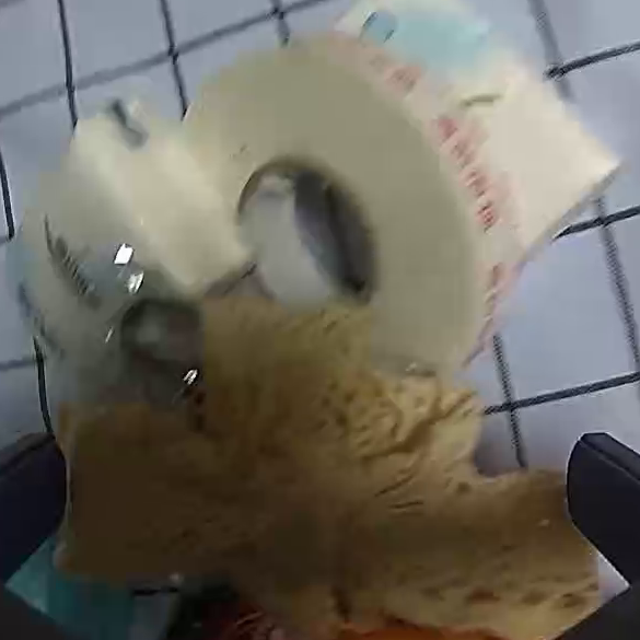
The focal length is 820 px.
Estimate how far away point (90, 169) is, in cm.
17.9
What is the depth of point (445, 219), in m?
0.17
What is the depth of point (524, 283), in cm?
20.0
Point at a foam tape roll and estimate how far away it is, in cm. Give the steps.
Pixel: (334, 106)
Endpoints: (249, 57), (498, 300)
Size in the image = sqrt((498 - 249)^2 + (300 - 57)^2) = 348 px
True size: about 7.7 cm
Depth = focal length * true size / size in the image = 820 * 7.7 / 348 = 18.1 cm
